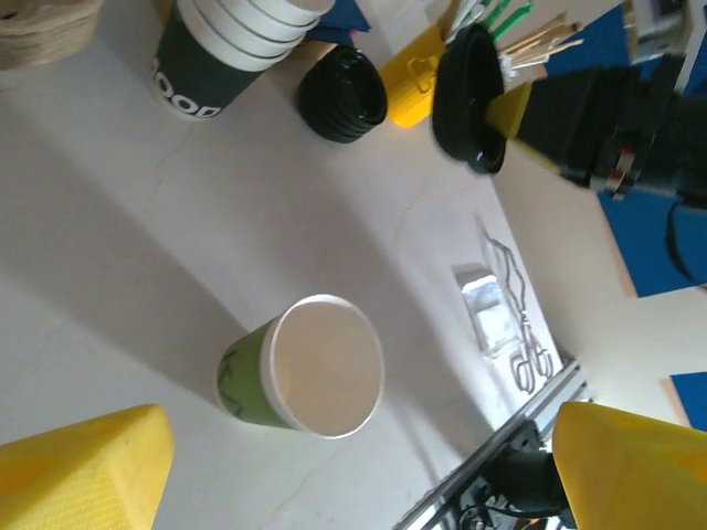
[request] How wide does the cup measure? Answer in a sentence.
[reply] The true width of the cup is 110 millimeters.
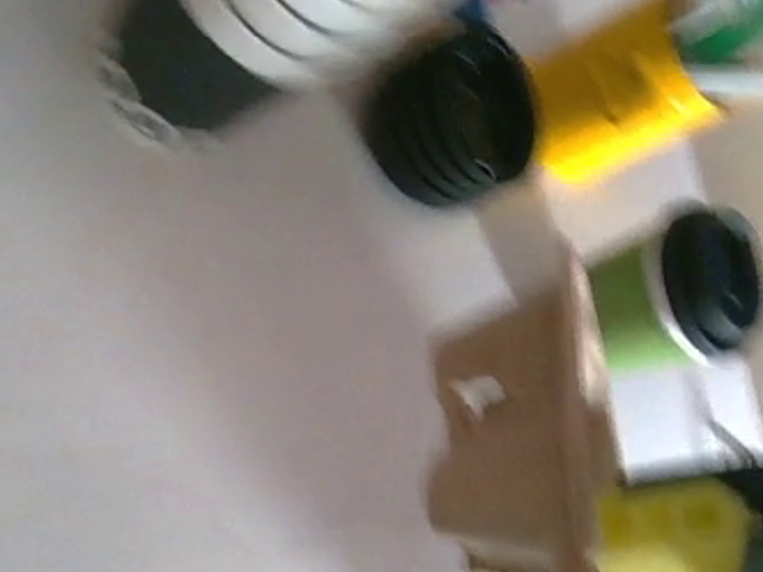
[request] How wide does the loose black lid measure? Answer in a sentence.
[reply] The true width of the loose black lid is 98 millimeters.
